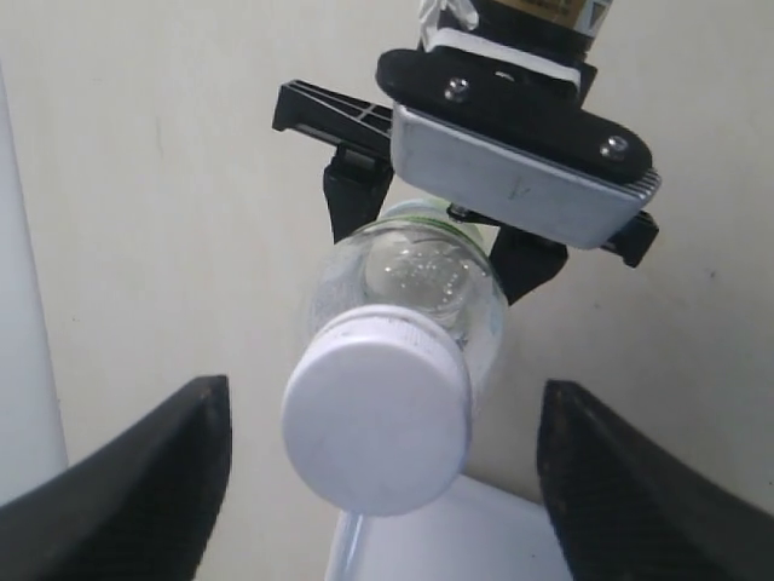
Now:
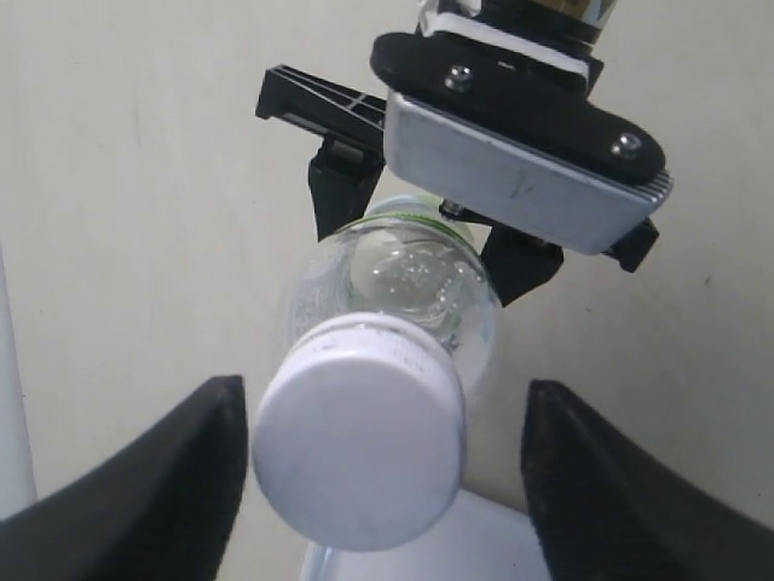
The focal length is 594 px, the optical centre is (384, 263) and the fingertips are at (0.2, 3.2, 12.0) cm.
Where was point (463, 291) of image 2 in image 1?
[469, 285]
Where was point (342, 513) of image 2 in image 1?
[362, 480]
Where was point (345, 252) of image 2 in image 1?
[360, 253]
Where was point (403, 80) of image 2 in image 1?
[406, 93]
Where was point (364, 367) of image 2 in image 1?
[378, 350]
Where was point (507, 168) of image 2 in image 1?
[505, 171]
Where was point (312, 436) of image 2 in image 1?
[334, 412]
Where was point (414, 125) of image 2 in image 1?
[417, 134]
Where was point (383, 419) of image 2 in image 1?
[397, 396]
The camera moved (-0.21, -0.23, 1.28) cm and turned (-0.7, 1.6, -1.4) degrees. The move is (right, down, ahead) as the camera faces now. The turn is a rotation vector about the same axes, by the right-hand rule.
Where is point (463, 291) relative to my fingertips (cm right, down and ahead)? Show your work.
Same point in image 1: (469, 285)
Lens distortion: small, but the parallax is too slight for a reliable depth
Depth by eye ≈ 15.6 cm
Right of the camera = (x − centre x) × depth / focal length = (463 − 384) × 15.6 / 594 = 2.1 cm
Down from the camera = (y − centre y) × depth / focal length = (291 − 263) × 15.6 / 594 = 0.7 cm
Offset = (right, down, depth) − fingertips = (2.1, 0.7, 15.6) − (0.2, 3.2, 12.0) = (1.9, -2.5, 3.6) cm
Between the fingers? no
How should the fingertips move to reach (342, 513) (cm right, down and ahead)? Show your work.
Same point in image 1: (362, 480)
Lens distortion: small
Without the rotation = (362, 480) rotated by (0.7, -1.6, 1.4) degrees = (340, 471)
Disparity in y = 471 − 513 = -42 px
Pixels from centre = 471 − 263 = 208 px
Depth = (focal length × move down − pixels from centre × move ahead) / disparity = (594 × (-0.23) − 208 × 1.28) / (-42) = (-136.62 − 266.24) / (-42) = -402.86 / (-42) = 9.6 cm
Right of the camera = (x − centre x) × depth / focal length = (342 − 384) × 9.6 / 594 = -0.7 cm
Down from the camera = (y − centre y) × depth / focal length = (513 − 263) × 9.6 / 594 = 4.0 cm
Offset = (right, down, depth) − fingertips = (-0.7, 4.0, 9.6) − (0.2, 3.2, 12.0) = (-0.9, 0.8, -2.4) cm
Between the fingers? yes
